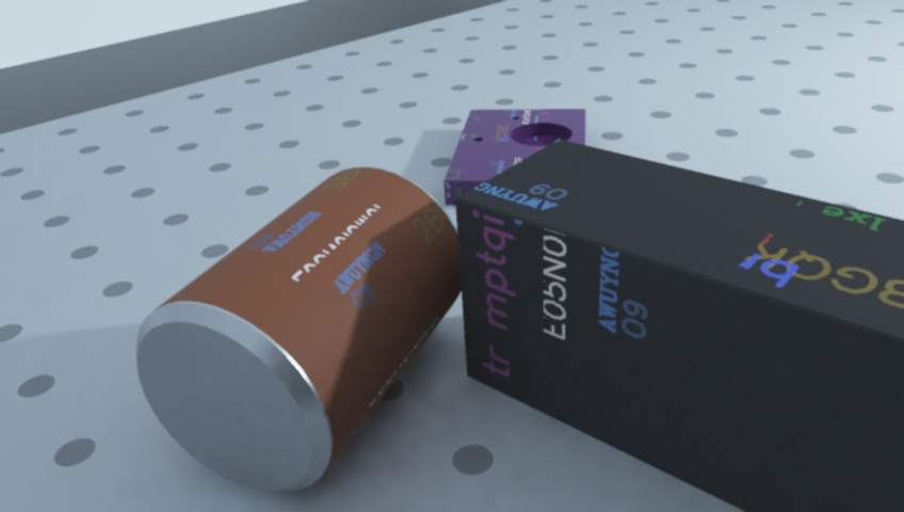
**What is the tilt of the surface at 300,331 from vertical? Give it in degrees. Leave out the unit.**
49

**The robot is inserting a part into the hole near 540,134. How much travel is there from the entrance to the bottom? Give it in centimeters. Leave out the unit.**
1

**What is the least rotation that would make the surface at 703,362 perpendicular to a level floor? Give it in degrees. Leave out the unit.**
0

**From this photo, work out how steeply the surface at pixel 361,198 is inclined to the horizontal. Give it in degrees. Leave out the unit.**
13

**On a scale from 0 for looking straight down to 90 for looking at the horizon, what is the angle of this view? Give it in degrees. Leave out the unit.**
60

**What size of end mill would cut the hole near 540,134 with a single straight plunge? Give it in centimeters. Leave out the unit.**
4

